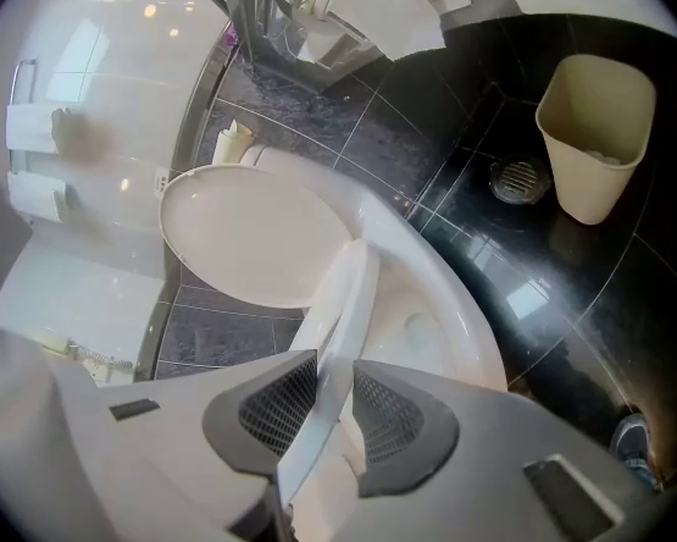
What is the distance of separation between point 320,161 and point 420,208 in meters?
0.464

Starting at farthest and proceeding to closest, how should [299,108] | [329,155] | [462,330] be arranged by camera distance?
[329,155], [299,108], [462,330]

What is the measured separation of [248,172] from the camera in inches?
11.74

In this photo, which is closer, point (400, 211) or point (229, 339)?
point (229, 339)

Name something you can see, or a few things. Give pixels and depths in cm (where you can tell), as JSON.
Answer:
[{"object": "floor drain", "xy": [519, 181]}, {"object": "beige waste bin", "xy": [597, 134]}, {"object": "lid", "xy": [255, 239], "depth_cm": 39.0}]

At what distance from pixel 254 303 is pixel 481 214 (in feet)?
2.554

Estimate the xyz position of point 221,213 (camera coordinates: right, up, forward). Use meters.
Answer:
(-0.251, 0.122, 0.342)

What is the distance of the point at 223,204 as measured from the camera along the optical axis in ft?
1.091

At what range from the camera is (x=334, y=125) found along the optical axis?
1.507 feet

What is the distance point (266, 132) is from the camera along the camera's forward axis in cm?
41.8

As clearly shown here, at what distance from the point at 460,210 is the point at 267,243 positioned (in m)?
0.655

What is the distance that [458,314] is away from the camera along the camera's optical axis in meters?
0.218

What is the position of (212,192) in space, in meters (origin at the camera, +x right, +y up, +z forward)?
(-0.257, 0.159, 0.313)

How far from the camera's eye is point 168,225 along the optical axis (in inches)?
13.04

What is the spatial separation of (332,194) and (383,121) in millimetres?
365

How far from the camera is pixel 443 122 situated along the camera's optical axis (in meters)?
0.524

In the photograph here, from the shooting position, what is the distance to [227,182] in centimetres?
30.5

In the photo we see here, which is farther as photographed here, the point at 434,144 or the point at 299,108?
the point at 434,144
